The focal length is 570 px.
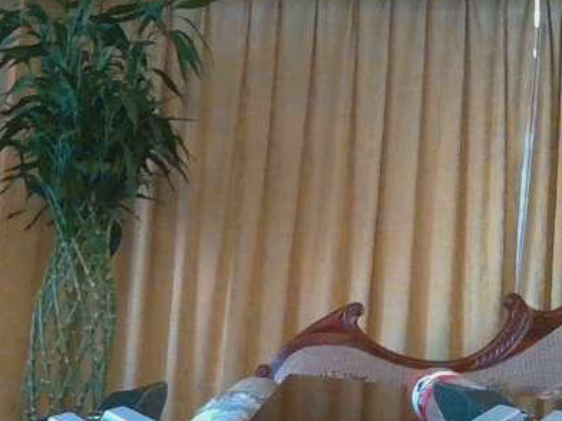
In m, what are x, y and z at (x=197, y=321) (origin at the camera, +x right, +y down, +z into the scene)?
(-0.394, 0.525, 2.619)

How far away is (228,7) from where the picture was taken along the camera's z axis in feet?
9.196

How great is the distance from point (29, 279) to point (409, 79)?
6.805ft

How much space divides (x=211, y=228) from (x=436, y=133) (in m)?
1.123

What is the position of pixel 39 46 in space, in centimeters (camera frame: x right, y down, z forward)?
(-84.5, -57.2, 201.4)

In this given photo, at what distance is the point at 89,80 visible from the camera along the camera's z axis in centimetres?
201.8

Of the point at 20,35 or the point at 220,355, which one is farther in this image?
the point at 220,355

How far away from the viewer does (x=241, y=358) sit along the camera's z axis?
2581 mm

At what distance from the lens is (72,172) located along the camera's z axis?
198.9 centimetres

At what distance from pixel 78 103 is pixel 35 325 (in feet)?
2.603

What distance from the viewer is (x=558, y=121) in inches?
100.76

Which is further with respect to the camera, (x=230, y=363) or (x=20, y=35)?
(x=230, y=363)

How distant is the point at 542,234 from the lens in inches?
97.59

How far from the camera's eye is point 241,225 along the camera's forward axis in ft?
8.718

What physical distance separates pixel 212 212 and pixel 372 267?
30.91 inches

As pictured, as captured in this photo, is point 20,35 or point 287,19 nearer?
point 20,35

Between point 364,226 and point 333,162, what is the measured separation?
13.13 inches

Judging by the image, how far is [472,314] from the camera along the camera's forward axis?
96.98 inches

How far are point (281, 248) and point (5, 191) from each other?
130.3 cm

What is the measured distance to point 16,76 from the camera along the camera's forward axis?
2783 millimetres

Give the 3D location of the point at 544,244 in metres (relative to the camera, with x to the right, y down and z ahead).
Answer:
(1.153, 0.150, 2.473)
